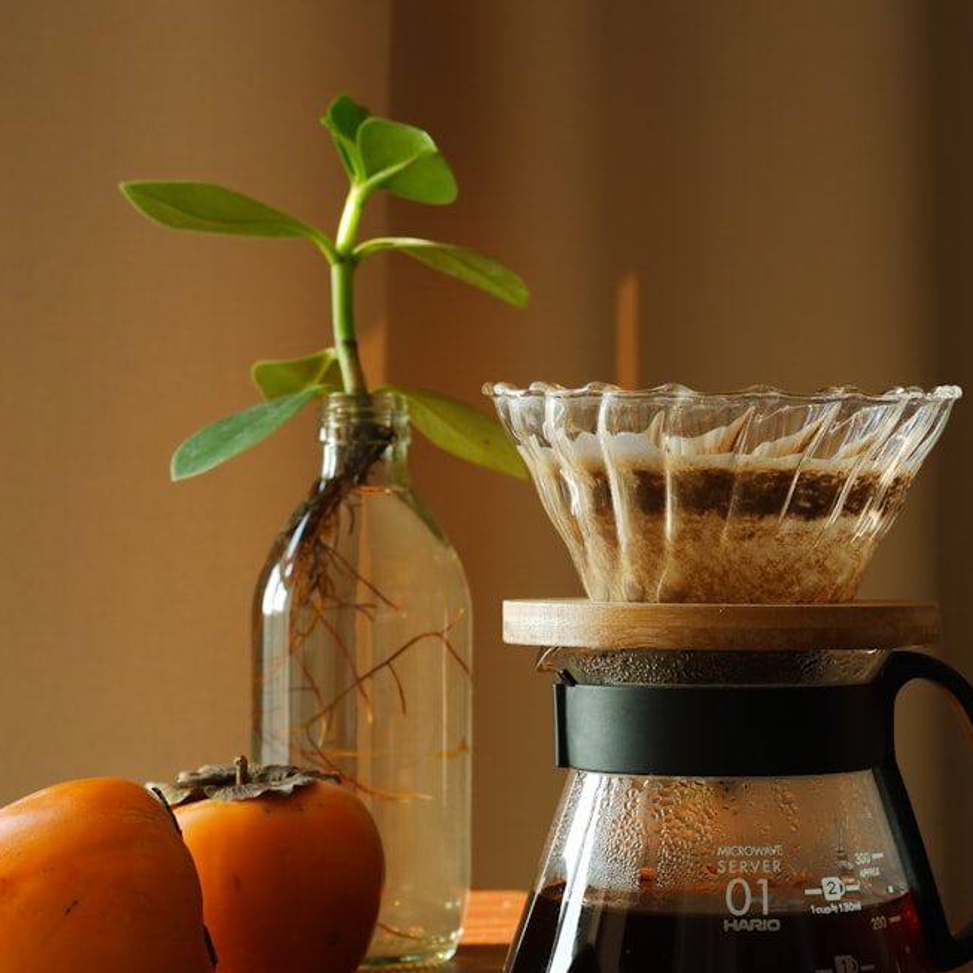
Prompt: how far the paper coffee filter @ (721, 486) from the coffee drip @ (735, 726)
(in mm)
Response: The real-world distance between the paper coffee filter @ (721, 486) and the coffee drip @ (735, 726) is approximately 65 mm.

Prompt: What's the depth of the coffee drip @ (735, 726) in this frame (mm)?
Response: The estimated depth of the coffee drip @ (735, 726) from the camera is 648 mm.

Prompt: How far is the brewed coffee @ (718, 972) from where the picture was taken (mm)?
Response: The brewed coffee @ (718, 972) sits 637 mm from the camera.

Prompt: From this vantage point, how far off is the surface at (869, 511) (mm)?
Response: The surface at (869, 511) sits 689 mm from the camera.

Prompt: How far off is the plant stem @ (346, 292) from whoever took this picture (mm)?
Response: The plant stem @ (346, 292) sits 830 mm from the camera.

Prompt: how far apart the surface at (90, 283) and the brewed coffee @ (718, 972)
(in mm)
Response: The direct distance between the surface at (90, 283) and the brewed coffee @ (718, 972) works out to 528 mm.

